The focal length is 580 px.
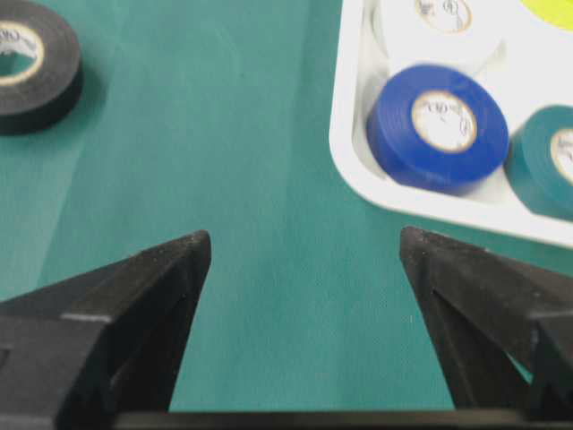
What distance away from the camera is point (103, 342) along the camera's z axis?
8.8 centimetres

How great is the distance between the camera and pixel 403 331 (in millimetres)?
280

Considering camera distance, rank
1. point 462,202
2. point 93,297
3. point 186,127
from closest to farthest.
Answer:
point 93,297, point 462,202, point 186,127

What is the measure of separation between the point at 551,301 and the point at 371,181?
0.172m

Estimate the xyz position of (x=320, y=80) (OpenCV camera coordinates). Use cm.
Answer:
(2.2, -8.3, 33.5)

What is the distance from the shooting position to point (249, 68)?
32.9 centimetres

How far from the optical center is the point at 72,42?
291mm

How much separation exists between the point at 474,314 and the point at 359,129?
0.732 feet

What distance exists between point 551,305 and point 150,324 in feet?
0.229

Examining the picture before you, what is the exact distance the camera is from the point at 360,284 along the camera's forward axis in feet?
0.938

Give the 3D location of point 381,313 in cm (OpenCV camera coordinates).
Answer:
(4.8, 4.4, 28.2)

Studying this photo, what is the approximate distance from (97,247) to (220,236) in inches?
2.26

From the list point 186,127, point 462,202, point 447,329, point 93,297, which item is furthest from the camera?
point 186,127

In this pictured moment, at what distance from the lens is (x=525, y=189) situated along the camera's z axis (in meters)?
0.318

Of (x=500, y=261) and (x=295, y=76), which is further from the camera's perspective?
(x=295, y=76)

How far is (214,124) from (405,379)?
160 mm

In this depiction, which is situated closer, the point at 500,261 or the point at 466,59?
the point at 500,261

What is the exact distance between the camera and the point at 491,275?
0.108 m

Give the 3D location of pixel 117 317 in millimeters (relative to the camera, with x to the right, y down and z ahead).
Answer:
(-26, 15, 93)

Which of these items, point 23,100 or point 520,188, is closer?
point 23,100

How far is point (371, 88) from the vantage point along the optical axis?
13.27 inches

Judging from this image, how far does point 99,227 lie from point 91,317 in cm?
19.1

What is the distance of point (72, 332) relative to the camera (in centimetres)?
8.4
